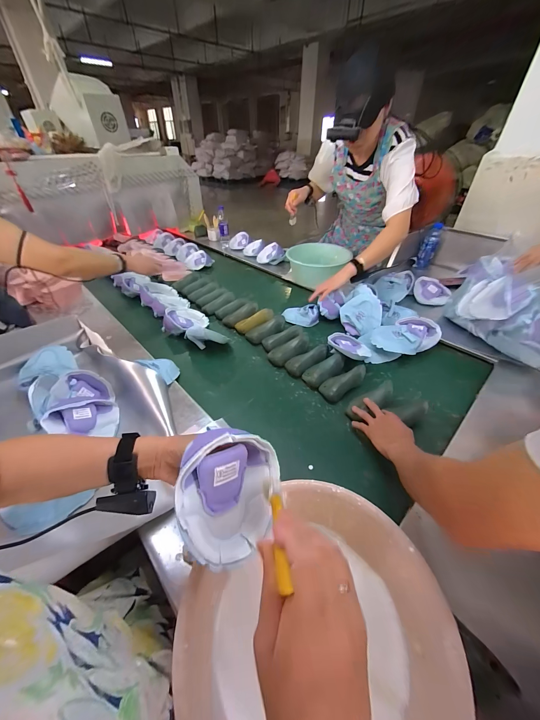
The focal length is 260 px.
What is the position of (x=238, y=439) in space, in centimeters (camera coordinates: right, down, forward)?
(-3.9, 10.0, 32.9)

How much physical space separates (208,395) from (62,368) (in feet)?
1.422

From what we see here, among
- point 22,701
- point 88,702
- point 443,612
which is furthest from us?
point 443,612

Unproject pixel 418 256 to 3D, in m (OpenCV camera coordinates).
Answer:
(0.815, -0.569, 1.436)

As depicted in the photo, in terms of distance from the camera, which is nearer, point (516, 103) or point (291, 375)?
point (291, 375)

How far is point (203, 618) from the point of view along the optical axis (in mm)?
313

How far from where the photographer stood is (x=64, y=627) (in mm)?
211

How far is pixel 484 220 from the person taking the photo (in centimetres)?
134.0

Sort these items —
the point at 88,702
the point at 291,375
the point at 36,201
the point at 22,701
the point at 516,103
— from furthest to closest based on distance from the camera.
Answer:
the point at 36,201 > the point at 516,103 > the point at 291,375 > the point at 88,702 > the point at 22,701

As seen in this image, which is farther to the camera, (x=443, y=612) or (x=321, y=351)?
(x=321, y=351)

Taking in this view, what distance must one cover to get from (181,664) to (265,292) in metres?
1.301

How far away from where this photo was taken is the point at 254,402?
744 millimetres

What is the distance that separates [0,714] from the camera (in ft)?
0.452

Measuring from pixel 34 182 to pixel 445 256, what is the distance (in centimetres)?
225.3

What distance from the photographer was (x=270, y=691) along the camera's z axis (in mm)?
163

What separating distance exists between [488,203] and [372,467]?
1478 mm

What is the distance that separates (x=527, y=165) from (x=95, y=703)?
6.095 ft

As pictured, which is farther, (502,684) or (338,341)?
(338,341)

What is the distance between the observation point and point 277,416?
0.710 meters

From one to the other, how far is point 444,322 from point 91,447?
1217mm

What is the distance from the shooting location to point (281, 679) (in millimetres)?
160

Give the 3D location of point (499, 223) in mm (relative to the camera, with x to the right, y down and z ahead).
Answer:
(1150, -687, 1316)

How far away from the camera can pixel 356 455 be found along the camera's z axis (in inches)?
24.30
